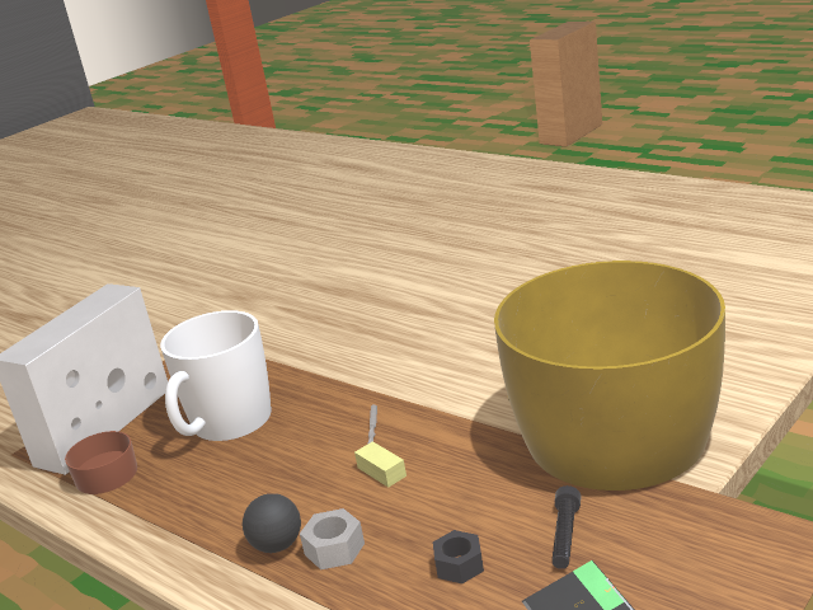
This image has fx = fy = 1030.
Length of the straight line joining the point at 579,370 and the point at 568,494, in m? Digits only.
0.098

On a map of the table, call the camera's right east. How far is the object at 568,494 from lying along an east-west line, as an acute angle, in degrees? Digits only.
78

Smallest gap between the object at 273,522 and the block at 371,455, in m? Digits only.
0.077

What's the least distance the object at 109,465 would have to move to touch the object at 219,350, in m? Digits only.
0.040

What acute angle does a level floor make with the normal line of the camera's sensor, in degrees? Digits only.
26

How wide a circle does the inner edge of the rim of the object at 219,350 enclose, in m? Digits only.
0.079

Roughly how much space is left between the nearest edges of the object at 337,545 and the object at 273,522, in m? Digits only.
0.005

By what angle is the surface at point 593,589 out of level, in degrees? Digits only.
11

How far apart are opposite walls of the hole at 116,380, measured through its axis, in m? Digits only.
0.023

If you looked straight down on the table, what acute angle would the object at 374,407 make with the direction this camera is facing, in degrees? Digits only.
5

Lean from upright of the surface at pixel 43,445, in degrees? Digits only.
0

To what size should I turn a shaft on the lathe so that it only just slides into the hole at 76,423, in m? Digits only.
0.011

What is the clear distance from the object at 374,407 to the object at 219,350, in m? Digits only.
0.093

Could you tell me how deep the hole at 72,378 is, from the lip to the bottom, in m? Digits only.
0.005

